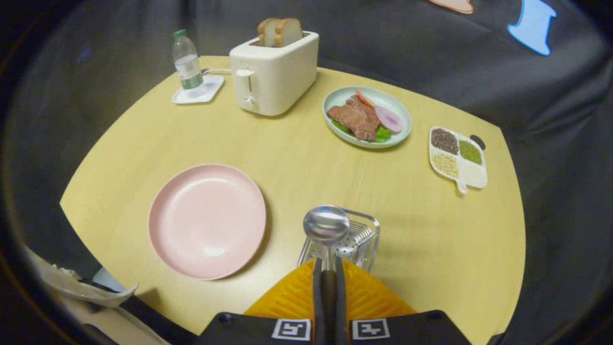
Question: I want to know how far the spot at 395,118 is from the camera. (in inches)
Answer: 18.3

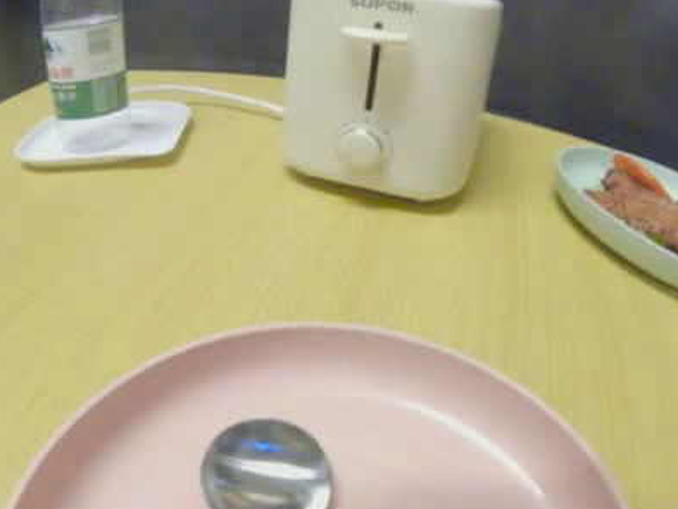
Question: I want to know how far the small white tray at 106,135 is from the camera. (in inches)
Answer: 17.4

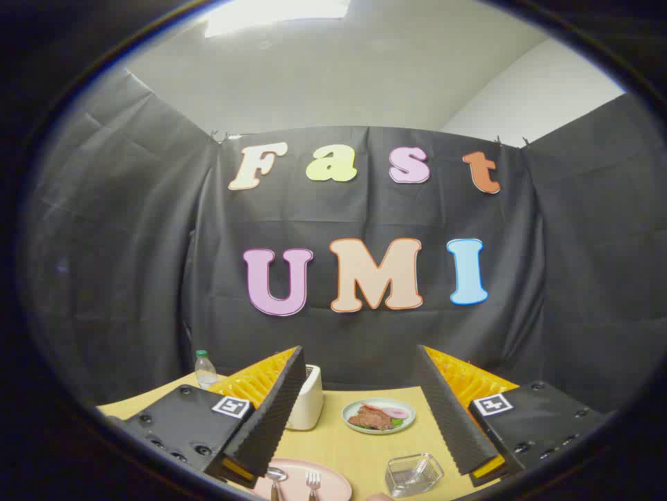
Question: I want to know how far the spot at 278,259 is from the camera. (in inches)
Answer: 37.4

